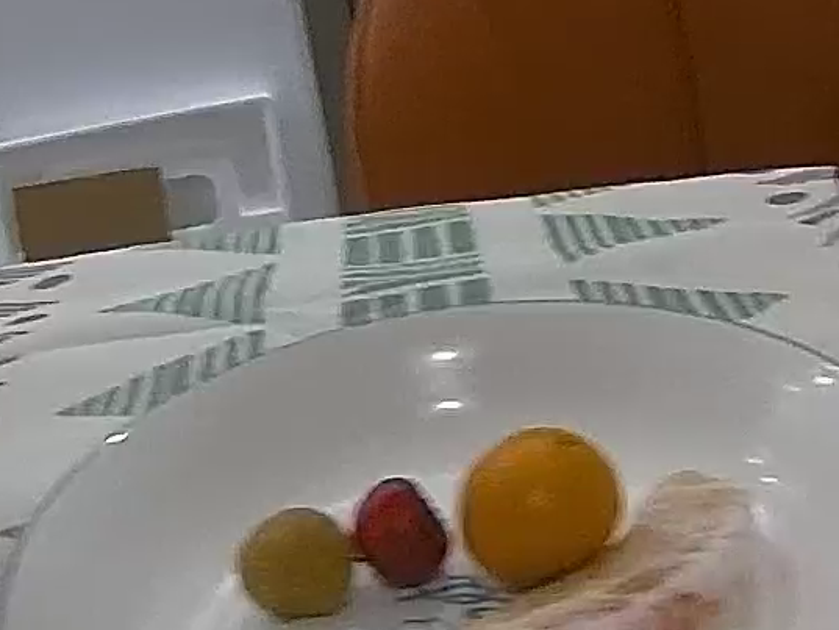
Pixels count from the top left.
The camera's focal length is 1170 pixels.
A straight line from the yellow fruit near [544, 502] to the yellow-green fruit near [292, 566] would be 5.9 cm long.
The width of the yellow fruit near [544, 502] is 3.7 cm.
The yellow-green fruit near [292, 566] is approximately 2.6 cm in width.
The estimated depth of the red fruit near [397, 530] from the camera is 27.1 cm.
